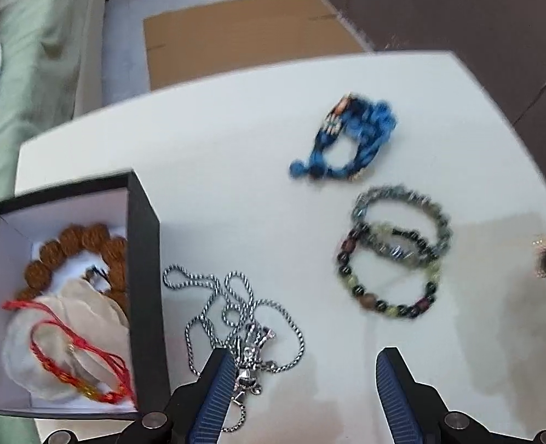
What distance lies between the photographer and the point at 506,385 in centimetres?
16.7

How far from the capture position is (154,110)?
0.831ft

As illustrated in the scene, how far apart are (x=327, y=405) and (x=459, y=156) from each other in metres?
0.22

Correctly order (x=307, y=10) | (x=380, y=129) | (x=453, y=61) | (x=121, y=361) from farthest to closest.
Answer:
(x=307, y=10) → (x=453, y=61) → (x=380, y=129) → (x=121, y=361)

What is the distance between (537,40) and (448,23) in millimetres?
259

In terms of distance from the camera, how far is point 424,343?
18.2 centimetres

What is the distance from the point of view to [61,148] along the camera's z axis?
236 mm

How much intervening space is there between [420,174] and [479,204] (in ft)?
0.17

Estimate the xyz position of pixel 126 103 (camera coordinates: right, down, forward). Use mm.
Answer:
(-125, -104, 257)

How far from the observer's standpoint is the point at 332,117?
240 millimetres

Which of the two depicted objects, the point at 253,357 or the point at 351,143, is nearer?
the point at 253,357

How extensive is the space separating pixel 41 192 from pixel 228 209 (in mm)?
118

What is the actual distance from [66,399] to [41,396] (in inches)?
0.66

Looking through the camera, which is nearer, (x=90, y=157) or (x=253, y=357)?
(x=253, y=357)

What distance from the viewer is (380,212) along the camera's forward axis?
0.721ft

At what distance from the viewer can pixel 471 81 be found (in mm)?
290

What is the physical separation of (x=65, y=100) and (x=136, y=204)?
42.7cm

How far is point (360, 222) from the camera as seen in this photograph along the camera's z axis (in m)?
0.21

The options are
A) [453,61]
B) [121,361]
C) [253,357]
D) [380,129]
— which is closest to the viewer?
[121,361]

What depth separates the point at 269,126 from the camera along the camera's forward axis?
0.25 meters

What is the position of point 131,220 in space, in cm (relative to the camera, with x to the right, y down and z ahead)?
(-6.6, -0.2, 14.8)

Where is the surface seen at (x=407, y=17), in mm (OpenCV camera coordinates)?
(354, -590, 766)

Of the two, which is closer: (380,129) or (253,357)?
(253,357)
